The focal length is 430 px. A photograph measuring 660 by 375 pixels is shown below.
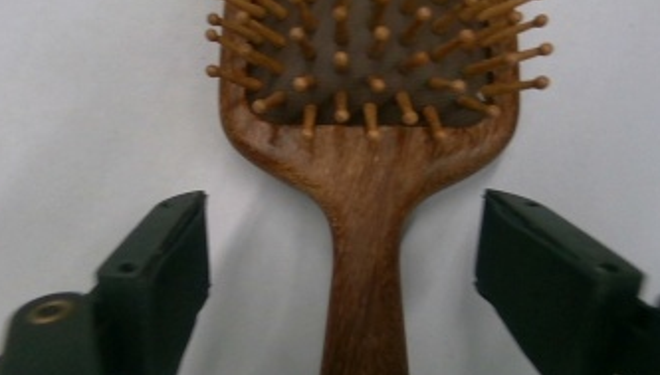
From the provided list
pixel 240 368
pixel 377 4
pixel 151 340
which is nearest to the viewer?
pixel 151 340

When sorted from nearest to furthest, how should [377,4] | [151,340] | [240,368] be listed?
[151,340] < [377,4] < [240,368]

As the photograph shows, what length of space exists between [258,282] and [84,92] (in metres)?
0.081

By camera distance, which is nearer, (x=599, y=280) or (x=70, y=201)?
(x=599, y=280)

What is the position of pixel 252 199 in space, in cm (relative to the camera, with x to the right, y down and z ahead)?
(-2.3, 0.3, 12.4)

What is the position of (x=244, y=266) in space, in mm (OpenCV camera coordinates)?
(-24, 22, 119)

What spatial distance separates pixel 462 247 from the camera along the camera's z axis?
0.123 meters

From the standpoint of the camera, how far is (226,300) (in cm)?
11.7

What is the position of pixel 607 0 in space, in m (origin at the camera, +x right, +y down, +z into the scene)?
(0.087, -0.059, 0.143)

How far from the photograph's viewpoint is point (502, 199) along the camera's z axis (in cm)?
9.2

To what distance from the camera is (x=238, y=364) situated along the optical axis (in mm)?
113

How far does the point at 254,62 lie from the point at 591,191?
4.02 inches

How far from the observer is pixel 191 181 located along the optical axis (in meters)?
0.124

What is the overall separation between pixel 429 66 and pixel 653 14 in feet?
0.303

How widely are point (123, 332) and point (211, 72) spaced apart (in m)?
0.052

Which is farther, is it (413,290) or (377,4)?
(413,290)

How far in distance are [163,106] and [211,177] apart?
0.028 m

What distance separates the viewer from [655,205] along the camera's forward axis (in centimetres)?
12.8

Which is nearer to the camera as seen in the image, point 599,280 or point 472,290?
point 599,280

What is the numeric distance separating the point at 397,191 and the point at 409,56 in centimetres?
3.3

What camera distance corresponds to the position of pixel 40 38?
0.437ft

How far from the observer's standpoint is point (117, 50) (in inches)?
5.23

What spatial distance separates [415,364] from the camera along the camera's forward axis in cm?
11.5
